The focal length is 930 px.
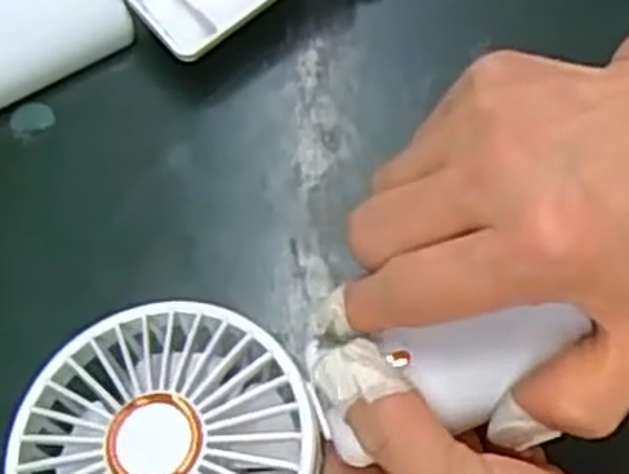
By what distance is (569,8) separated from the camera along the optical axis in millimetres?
360

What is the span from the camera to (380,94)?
0.351 meters

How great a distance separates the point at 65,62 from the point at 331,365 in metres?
0.175

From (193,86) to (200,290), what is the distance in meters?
0.084

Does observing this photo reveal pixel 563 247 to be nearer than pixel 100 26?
Yes

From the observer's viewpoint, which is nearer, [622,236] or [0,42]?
[622,236]

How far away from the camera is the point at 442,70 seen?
1.172 ft

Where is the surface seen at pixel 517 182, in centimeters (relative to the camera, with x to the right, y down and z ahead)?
(4.9, -1.3, 22.5)

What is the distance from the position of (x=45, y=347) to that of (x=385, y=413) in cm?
13.5

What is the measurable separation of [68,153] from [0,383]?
8.8cm

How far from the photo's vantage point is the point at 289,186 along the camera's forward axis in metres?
0.338

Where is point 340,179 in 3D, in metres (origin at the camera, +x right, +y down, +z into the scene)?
(0.010, -0.021, 0.338)

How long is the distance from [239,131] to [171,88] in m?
0.035

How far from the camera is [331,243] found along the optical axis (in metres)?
0.330

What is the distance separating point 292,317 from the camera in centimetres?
32.0

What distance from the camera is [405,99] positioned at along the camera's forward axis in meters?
0.350

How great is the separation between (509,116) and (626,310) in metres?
0.057

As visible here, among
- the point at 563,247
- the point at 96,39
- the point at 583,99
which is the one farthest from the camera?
the point at 96,39

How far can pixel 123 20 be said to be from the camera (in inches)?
13.96

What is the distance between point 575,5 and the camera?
1.183 feet

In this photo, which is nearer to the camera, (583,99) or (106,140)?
(583,99)

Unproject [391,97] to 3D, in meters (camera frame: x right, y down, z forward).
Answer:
(0.029, -0.053, 0.350)

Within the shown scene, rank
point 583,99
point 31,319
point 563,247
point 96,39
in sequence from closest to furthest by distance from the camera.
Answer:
1. point 563,247
2. point 583,99
3. point 31,319
4. point 96,39
